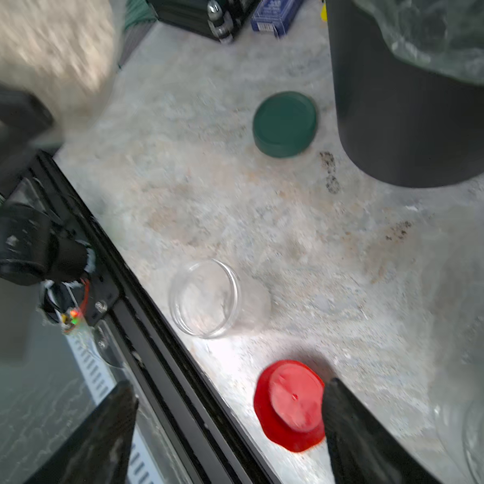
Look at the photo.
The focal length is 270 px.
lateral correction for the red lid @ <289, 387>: right
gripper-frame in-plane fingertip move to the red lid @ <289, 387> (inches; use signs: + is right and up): (2.6, -6.3)
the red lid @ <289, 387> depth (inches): 10.8
